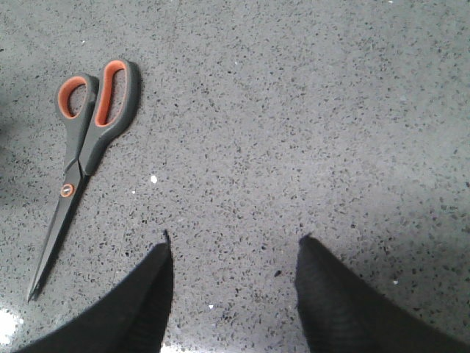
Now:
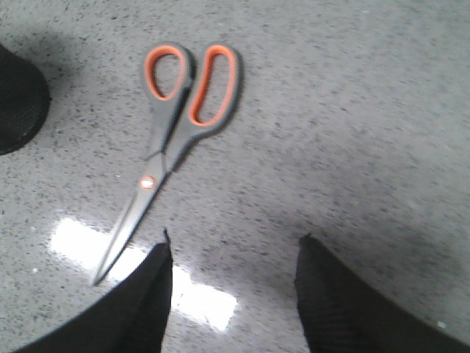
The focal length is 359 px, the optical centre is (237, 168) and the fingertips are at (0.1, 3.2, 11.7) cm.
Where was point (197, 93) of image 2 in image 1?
[100, 102]
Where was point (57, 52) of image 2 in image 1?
out of view
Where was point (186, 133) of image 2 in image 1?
[94, 137]
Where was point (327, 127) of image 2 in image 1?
[218, 91]
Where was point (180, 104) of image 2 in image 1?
[88, 116]
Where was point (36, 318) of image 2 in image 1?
out of view
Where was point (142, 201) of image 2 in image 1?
[65, 208]
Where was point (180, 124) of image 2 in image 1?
[88, 131]
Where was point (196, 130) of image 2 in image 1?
[102, 132]
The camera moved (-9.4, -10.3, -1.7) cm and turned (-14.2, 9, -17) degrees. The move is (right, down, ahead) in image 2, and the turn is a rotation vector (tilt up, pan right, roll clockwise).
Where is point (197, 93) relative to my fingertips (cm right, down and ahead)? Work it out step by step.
In image 1: (100, 102)
Lens distortion: small
With the camera's turn undone = (100, 102) rotated by (14.2, -9, 17) degrees = (59, -60)
Disparity in y = -60 - 93 = -153 px
Pixels from centre = -60 - 168 = -228 px
Depth = (focal length * move down - pixels from centre * move ahead) / disparity = (359 * (-10.3) - (-228) * (-1.7)) / (-153) = (-3697.7 - 387.6) / (-153) = -4085.3 / (-153) = 26.7 cm
Right of the camera = (x - centre x) * depth / focal length = (197 - 237) * 26.7 / 359 = -3.0 cm
Down from the camera = (y - centre y) * depth / focal length = (93 - 168) * 26.7 / 359 = -5.6 cm
From the fingertips = (right, down, depth) - fingertips = (-3.0, -5.6, 26.7) - (0.1, 3.2, 11.7) = (-3.1, -8.8, 15.0) cm
Between the fingers? no
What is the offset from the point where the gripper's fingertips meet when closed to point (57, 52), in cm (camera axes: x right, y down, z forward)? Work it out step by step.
In image 1: out of view, so can't triangulate
Estimated depth: about 29.3 cm
Right of the camera: about -14.5 cm
Down from the camera: about -9.4 cm
From the fingertips = (right, down, depth) - fingertips = (-14.5, -9.4, 29.3) - (0.1, 3.2, 11.7) = (-14.6, -12.6, 17.6) cm
Between the fingers? no
